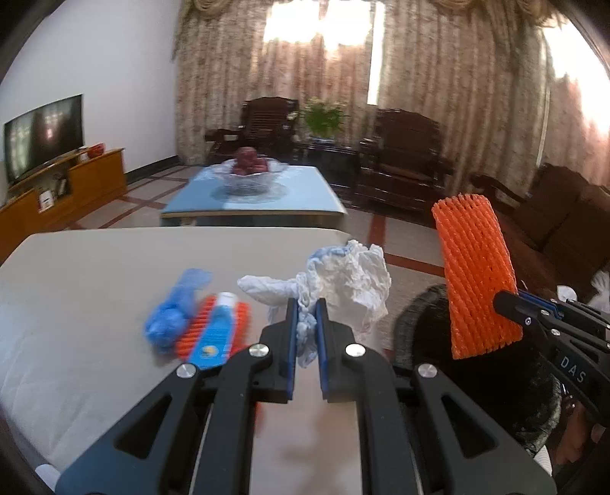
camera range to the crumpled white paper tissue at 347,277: 14 cm
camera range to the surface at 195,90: 270 cm
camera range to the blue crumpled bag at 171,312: 26 cm
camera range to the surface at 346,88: 219 cm
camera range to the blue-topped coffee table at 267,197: 74 cm
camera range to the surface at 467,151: 205 cm
